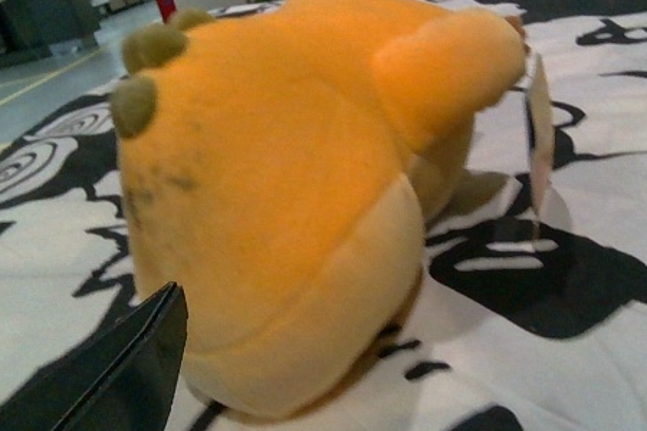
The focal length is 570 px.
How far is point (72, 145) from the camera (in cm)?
53.9
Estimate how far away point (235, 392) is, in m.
0.165
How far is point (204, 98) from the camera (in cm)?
16.7
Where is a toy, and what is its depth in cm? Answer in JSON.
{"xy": [298, 155], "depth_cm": 17.2}
